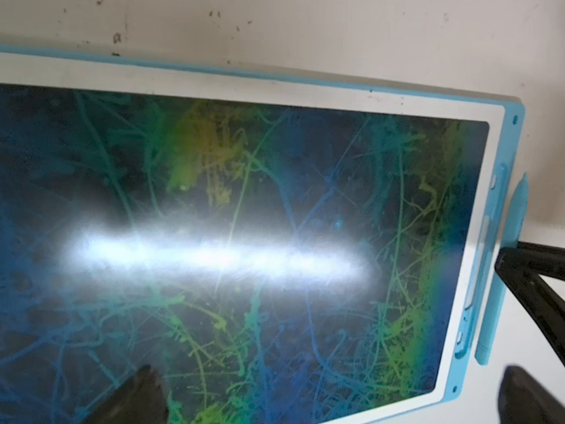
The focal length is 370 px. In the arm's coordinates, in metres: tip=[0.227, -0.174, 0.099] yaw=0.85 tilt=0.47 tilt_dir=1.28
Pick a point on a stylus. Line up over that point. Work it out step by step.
Stylus: pixel (517, 208)
Spot straight below the gripper: (253, 244)
Gap right in the image ≈ 0.160 m
Gap up in the image ≈ -0.007 m (measured in the arm's xy plane; from this camera angle, the point appears above the landing spot)
Image right, in the arm's axes = (cos(yaw), sin(yaw)) = (cos(0.85), sin(0.85)) = (0.660, 0.751)
Image up, in the arm's axes = (-sin(yaw), cos(yaw)) = (-0.751, 0.660)
Move = gap right × image right + gap up × image up = 0.160 × (0.660, 0.751) + (-0.007) × (-0.751, 0.660) = (0.111, 0.116) m
Target = tip + move = (0.227, -0.174) + (0.111, 0.116) = (0.338, -0.058) m
Distance to move = √(0.111² + 0.116²) = 0.161 m
Lined up before moving (within 0.02 m)? 0.161 ≥ 0.02, so no
